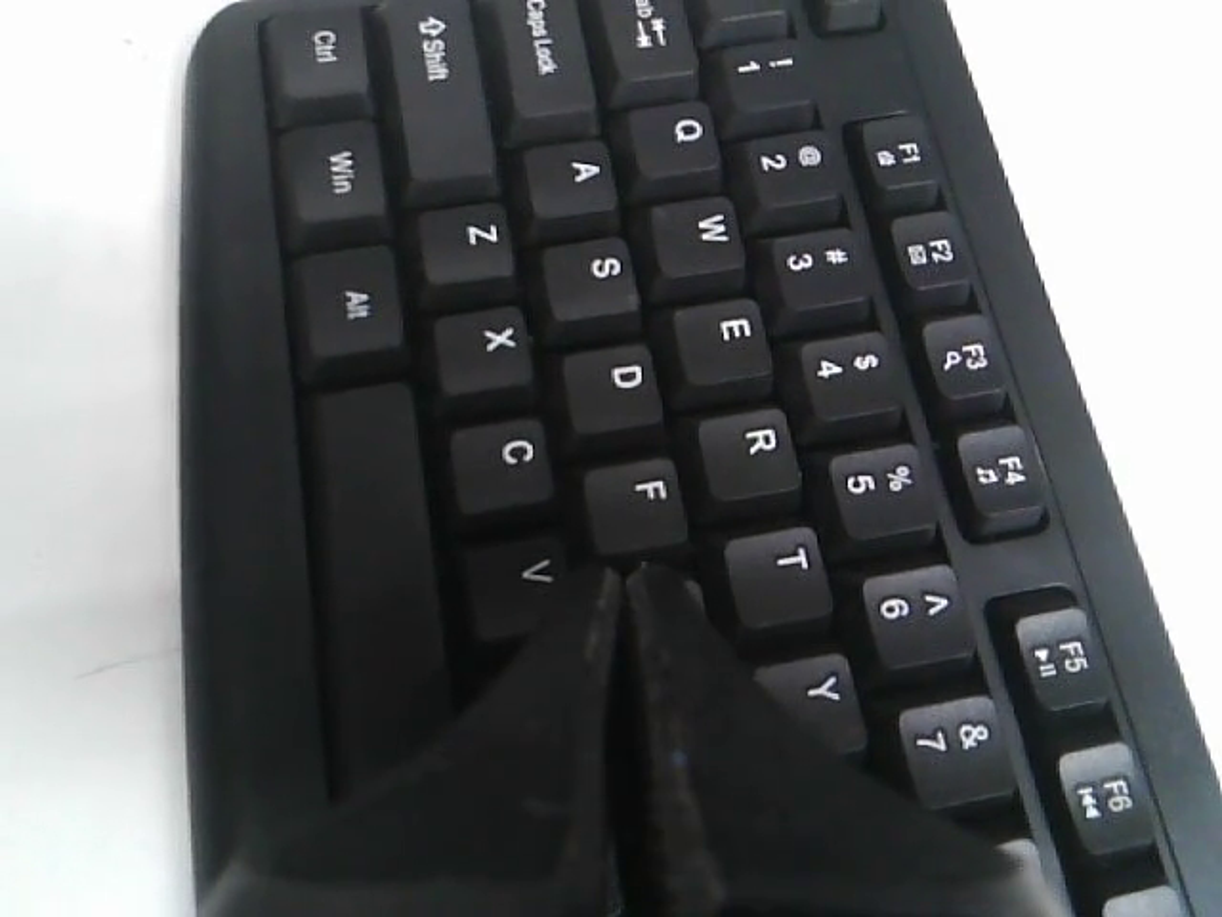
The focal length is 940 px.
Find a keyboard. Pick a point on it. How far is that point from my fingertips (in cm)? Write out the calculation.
Where the fingertips would meet: at (621, 686), depth ~ 12.0 cm
Keyboard: at (566, 285), depth ~ 15.4 cm
Ahead = object depth - fingertip depth = 15.4 - 12.0 = 3.4 cm
Right of the fingertips ~ -0.9 cm
Down from the fingertips ~ -5.6 cm
Distance = sqrt(ahead**2 + right**2 + down**2) = sqrt(3.4**2 + (-0.9)**2 + (-5.6)**2) = 6.6 cm
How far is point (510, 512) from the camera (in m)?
0.14
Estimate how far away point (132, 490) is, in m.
0.16
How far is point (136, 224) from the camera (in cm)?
17.5
